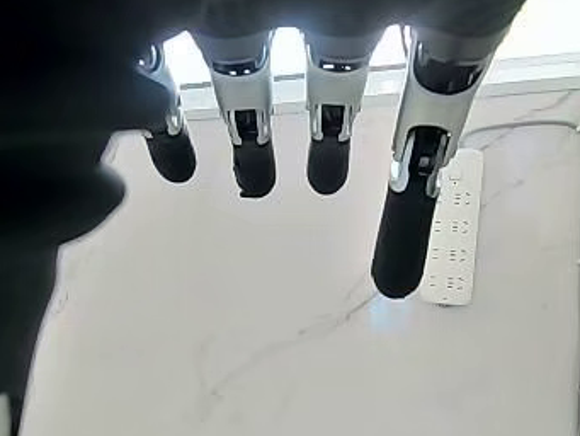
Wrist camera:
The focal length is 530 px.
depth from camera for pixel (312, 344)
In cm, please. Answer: 82.1cm
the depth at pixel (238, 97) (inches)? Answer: 5.7in
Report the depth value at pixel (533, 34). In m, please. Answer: 0.774m
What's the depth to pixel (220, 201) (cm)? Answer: 88.8cm
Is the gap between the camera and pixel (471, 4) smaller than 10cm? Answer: Yes
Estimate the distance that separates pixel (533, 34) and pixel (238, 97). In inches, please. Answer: 29.8in
